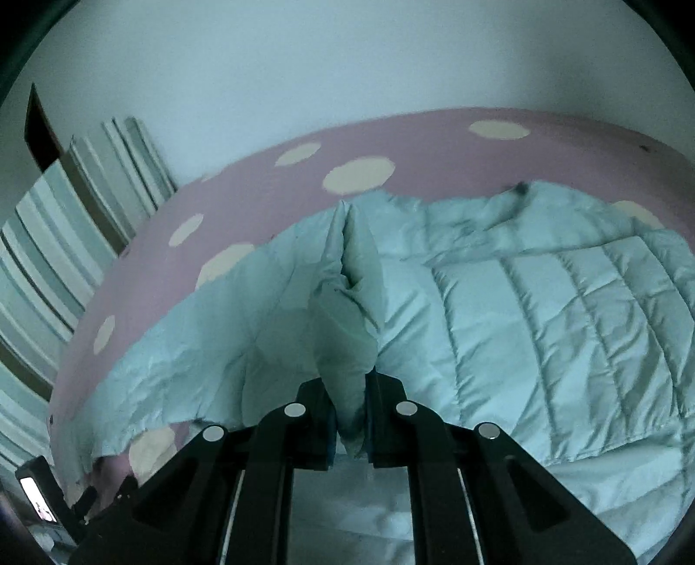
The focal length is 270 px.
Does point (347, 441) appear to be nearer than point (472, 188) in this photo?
Yes

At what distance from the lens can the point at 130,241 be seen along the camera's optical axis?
0.666 meters

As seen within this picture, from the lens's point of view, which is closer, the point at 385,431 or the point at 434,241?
the point at 385,431

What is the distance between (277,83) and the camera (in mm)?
465

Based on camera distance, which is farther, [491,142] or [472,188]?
[491,142]

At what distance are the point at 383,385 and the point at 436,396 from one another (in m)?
0.057

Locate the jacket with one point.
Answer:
(542,327)

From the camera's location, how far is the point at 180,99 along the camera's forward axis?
1.636 ft

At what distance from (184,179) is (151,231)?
0.984 feet

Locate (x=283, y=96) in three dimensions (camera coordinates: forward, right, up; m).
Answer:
(0.493, -0.159, 0.475)

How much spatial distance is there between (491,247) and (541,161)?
20.4 cm

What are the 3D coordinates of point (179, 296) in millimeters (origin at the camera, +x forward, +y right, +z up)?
(321, -240, -1)

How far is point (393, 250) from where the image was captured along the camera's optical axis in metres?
0.211

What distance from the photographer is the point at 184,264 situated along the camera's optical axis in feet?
1.225

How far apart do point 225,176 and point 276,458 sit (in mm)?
718

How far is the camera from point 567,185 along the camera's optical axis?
0.213 metres

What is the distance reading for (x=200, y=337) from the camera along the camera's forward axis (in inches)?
9.08

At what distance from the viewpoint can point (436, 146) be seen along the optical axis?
13.16 inches
